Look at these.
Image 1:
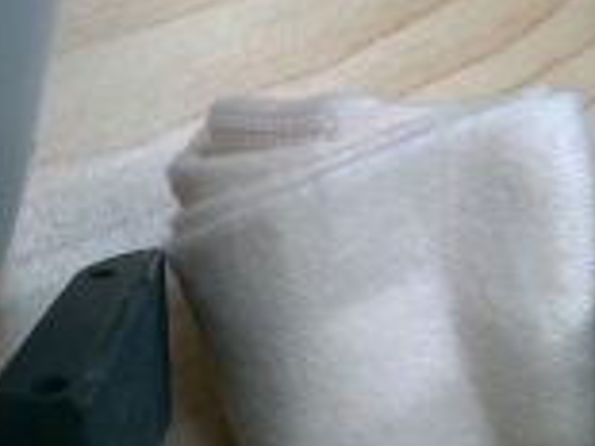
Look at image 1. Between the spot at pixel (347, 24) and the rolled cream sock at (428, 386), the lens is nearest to the rolled cream sock at (428, 386).
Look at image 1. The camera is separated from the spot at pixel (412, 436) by eighty millimetres.
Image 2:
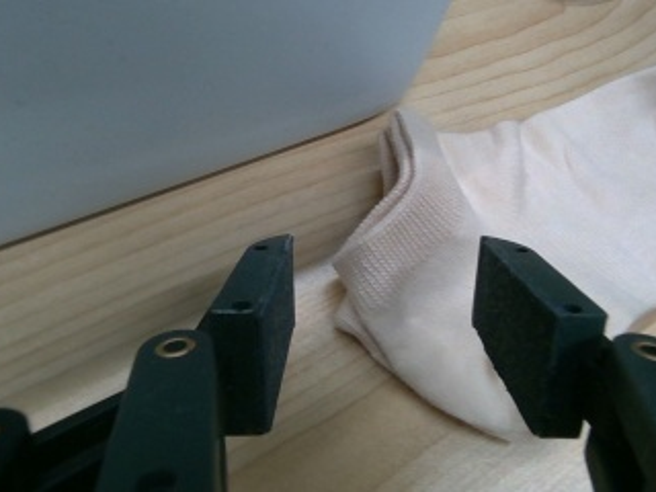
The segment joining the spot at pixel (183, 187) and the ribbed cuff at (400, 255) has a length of seventy-four millimetres.
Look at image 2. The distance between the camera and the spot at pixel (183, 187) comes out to one hundred thirty-eight millimetres.
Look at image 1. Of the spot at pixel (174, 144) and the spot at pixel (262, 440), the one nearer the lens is the spot at pixel (262, 440).
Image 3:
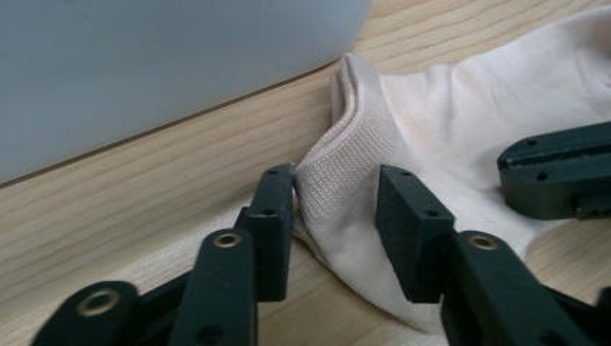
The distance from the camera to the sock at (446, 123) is one hundred twenty-two millimetres.
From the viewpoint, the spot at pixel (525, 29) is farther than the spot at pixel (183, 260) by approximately sixty-eight millimetres.
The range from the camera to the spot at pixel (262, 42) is one hundred nine millimetres.
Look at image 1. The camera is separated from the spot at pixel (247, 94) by one hundred forty-three millimetres.
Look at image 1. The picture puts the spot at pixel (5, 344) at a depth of one hundred nine millimetres.
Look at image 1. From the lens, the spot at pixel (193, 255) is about eighty-five millimetres away.
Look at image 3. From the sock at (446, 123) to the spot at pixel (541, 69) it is seventy-three millimetres.
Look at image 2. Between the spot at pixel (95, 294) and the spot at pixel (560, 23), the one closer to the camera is the spot at pixel (95, 294).
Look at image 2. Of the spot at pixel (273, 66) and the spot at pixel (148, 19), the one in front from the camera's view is the spot at pixel (148, 19).
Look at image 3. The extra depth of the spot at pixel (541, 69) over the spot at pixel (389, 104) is thirty millimetres.
